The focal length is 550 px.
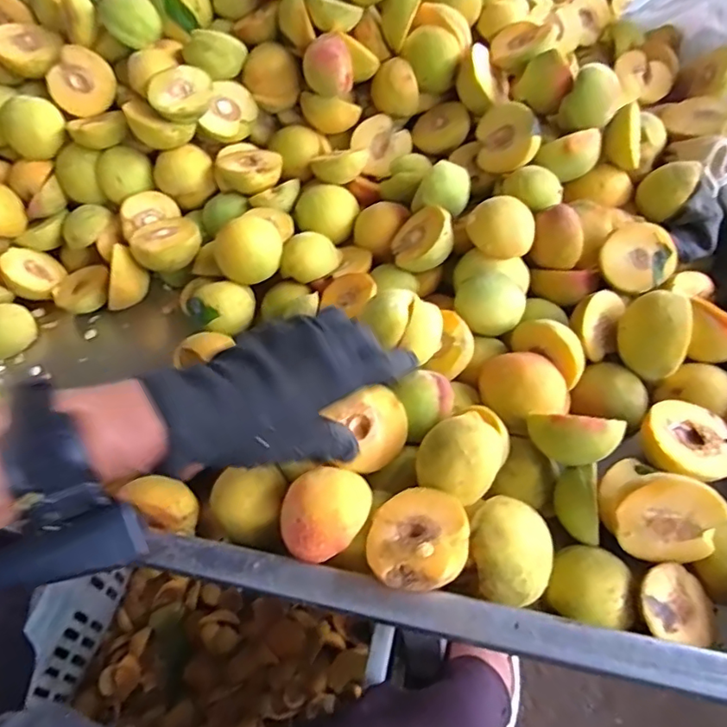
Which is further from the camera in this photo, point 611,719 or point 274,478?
point 611,719

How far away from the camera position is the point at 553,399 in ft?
1.29

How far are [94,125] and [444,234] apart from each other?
37.2 cm

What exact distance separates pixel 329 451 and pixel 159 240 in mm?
308

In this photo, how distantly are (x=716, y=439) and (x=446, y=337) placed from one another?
0.20 meters

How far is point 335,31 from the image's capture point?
1.785ft

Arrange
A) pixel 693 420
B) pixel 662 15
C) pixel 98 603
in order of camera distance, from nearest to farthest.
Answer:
pixel 693 420 < pixel 98 603 < pixel 662 15

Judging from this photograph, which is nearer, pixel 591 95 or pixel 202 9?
pixel 591 95

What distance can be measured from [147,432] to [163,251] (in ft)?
0.96

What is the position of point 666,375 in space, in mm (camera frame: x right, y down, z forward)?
(233, 9, 422)

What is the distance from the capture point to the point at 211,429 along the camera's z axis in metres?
0.29

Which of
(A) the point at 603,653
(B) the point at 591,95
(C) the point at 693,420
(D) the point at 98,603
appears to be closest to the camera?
(A) the point at 603,653

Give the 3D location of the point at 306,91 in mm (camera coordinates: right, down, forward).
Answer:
(-61, -287, 581)

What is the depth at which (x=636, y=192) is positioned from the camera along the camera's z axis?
21.48 inches

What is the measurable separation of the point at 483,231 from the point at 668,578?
0.29 meters

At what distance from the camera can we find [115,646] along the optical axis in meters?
0.59

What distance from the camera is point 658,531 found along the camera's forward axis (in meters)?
0.34

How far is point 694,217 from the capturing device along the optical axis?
50.5cm

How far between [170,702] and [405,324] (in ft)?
1.50

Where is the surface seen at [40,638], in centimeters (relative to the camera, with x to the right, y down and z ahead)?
(-30.3, 25.8, 51.4)

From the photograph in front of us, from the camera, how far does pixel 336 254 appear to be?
0.53 m

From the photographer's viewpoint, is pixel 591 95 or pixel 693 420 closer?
pixel 693 420

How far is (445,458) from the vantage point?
34.9 cm
